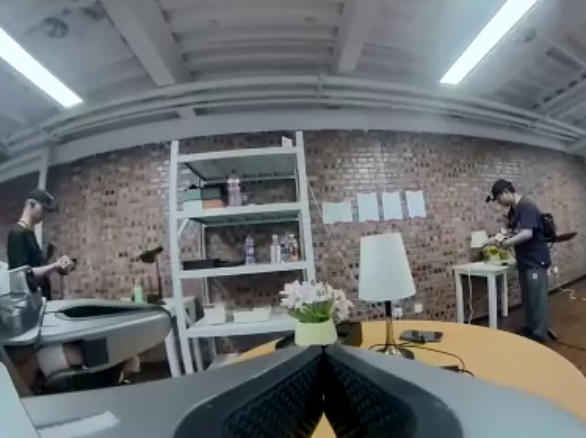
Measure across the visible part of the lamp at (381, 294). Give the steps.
Physical span ≈ 13.9 cm
Edge pixels: (359, 294), (412, 294)
Apparent span = 412 - 359 = 53 px
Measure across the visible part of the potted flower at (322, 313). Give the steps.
Physical span ≈ 18.1 cm
Edge pixels: (289, 313), (348, 313)
Apparent span = 348 - 289 = 59 px
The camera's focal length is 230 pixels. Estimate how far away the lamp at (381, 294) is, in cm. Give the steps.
Depth = focal length · physical span / apparent span = 230 · 13.9 / 53 = 60.3 cm
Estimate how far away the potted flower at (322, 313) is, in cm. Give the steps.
Depth = focal length · physical span / apparent span = 230 · 18.1 / 59 = 70.6 cm
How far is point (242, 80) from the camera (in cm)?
176.1
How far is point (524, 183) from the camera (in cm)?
276.0
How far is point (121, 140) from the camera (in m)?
2.05
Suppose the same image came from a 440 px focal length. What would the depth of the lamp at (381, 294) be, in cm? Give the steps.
Depth = focal length · physical span / apparent span = 440 · 13.9 / 53 = 115.4 cm
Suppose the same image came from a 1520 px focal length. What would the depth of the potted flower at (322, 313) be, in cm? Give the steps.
Depth = focal length · physical span / apparent span = 1520 · 18.1 / 59 = 466.3 cm
